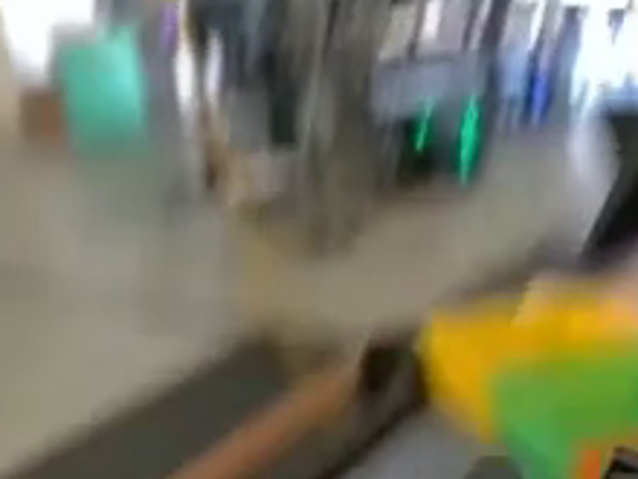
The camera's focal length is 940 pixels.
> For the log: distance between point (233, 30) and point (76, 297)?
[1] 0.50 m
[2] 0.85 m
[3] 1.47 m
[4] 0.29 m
[3] 1.47 m
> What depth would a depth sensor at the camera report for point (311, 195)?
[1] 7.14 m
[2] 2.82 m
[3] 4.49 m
[3] 4.49 m
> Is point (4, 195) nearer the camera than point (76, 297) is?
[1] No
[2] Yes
[1] No
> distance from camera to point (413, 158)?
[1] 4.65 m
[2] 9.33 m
[1] 4.65 m
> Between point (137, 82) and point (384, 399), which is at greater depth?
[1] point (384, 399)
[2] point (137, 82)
[2] point (137, 82)
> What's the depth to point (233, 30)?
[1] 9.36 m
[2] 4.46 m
[2] 4.46 m
